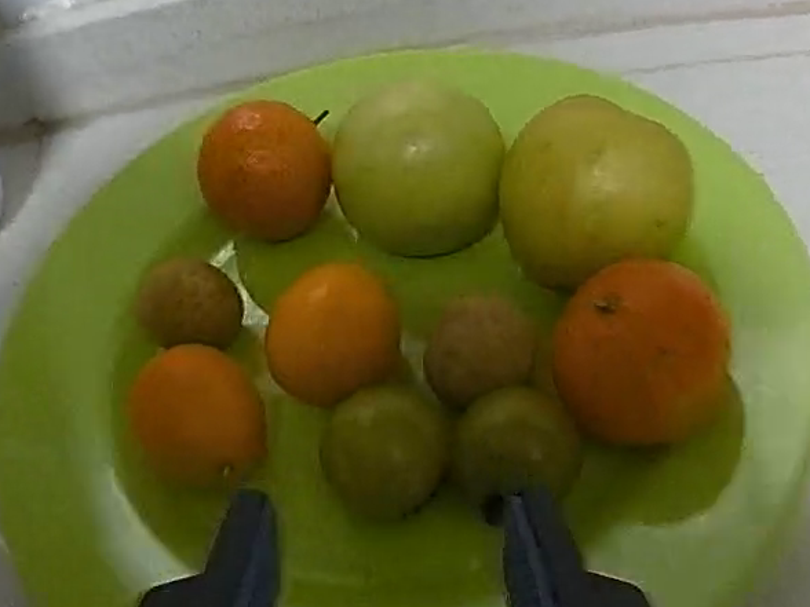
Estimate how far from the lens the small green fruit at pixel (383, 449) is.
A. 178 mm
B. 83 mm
A
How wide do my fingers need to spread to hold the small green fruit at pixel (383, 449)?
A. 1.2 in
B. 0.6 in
A
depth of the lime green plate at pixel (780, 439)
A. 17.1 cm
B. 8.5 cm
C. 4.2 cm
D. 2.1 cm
A
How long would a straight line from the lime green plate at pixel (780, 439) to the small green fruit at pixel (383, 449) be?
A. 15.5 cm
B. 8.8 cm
B
